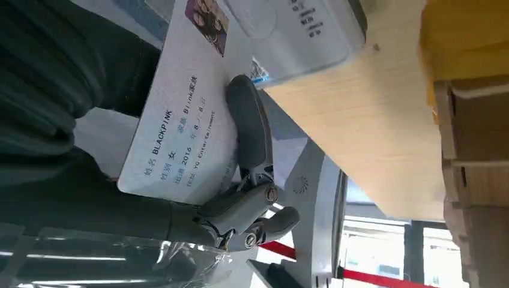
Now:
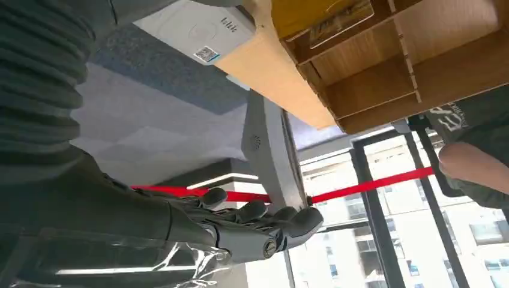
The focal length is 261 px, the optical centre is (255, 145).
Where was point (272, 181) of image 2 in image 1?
[305, 236]
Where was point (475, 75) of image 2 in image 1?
out of view
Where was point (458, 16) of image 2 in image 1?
out of view
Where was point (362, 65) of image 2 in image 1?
out of view
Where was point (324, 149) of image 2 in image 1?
[376, 211]
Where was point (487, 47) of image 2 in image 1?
out of view
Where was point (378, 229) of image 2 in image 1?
out of view
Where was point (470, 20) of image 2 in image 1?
out of view
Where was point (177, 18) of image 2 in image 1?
out of view
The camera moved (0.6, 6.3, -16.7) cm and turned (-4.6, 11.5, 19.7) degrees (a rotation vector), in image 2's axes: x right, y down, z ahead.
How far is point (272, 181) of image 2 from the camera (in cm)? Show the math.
Same point in image 1: (305, 236)
Lens distortion: small
Corrected for the turn = (305, 236) rotated by (4.6, -11.5, -19.7) degrees = (275, 199)
Disparity in y = 199 - 181 = 18 px
Pixels from centre = 199 - 145 = 54 px
Depth = (focal length * move down - pixels from centre * move ahead) / disparity = (261 * 6.3 - 54 * (-16.7)) / 18 = (1644.3 - (-901.8)) / 18 = 2546.1 / 18 = 141.4 cm
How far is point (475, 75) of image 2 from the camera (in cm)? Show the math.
Same point in image 1: out of view, so can't triangulate
Depth ≈ 28.1 cm
